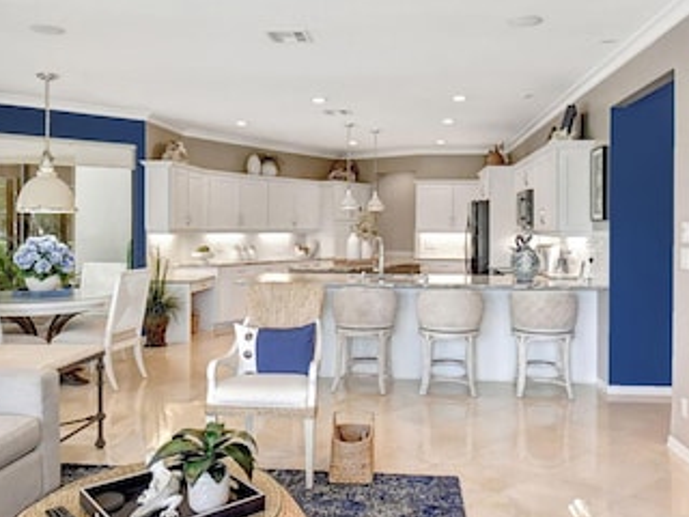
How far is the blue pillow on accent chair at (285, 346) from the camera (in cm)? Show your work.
Opposite edges: (254, 349), (316, 349)
Physical span ≈ 35.9 cm
Span in the image = 316 - 254 = 62 px
Focal length ≈ 670 px
Depth = focal length · physical span / span in the image = 670 · 35.9 / 62 = 388.0 cm
